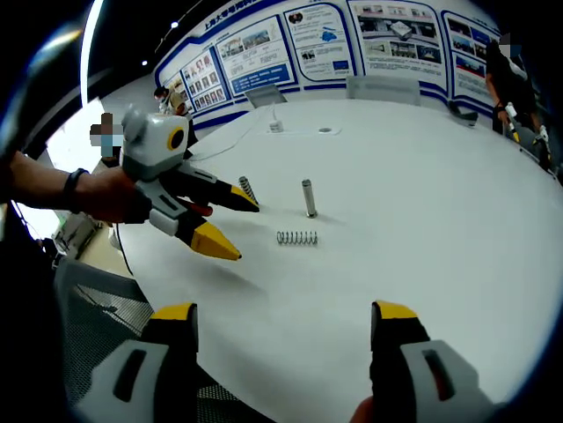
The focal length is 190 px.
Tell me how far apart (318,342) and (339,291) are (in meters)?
0.058

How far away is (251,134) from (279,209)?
48.0 centimetres

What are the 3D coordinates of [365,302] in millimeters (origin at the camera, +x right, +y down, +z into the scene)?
(81, 85, 160)

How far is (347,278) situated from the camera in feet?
0.607

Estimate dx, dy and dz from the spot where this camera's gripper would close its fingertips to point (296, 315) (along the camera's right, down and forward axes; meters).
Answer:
(0.008, 0.037, 0.043)

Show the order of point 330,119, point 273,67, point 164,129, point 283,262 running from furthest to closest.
point 273,67, point 330,119, point 283,262, point 164,129

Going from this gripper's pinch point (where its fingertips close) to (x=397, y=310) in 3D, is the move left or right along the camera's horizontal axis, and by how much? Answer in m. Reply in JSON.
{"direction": "right", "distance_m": 0.059}

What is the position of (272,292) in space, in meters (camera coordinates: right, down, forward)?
(-0.014, 0.083, 0.195)

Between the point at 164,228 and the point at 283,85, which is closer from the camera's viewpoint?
the point at 164,228

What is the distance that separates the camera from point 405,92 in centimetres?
66.2

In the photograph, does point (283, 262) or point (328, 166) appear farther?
point (328, 166)

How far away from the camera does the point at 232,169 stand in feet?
1.474

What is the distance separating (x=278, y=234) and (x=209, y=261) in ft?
0.353

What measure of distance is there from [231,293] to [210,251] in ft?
0.265

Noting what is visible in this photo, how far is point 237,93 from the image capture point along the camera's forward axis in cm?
235.4

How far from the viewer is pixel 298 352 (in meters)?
0.141

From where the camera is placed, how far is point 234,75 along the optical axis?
2.114m

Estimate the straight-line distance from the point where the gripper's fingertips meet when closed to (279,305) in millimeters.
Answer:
65

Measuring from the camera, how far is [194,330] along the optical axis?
8.5cm

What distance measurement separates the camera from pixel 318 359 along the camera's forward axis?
5.17 inches

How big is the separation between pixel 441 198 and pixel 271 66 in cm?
255.8

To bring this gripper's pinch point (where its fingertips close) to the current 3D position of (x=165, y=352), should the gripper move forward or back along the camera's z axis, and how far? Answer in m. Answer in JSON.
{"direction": "back", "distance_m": 0.073}

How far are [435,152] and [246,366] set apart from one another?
540mm

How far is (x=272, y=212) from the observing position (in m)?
0.292

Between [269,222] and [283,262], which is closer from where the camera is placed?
[283,262]

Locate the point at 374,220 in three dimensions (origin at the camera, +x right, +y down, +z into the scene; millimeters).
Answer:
(121, 4, 232)

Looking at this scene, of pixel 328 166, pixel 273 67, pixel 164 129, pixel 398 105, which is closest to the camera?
pixel 164 129
